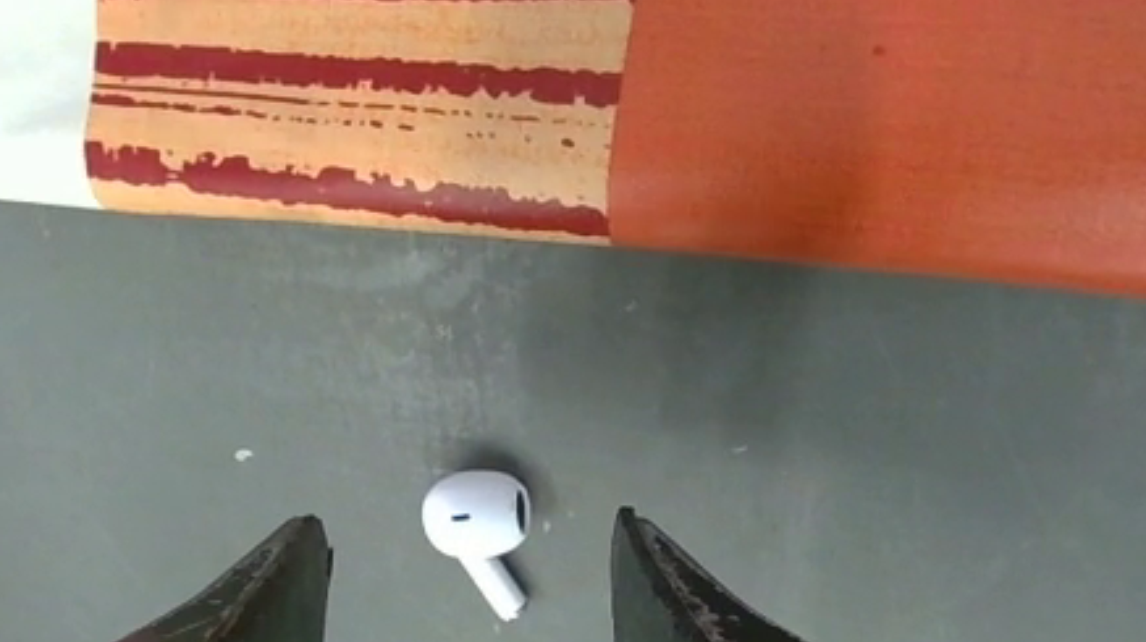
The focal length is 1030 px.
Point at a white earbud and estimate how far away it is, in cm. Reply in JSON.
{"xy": [475, 512], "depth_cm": 17.6}
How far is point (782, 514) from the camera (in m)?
0.166
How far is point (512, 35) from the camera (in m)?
0.141
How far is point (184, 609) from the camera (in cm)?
10.6
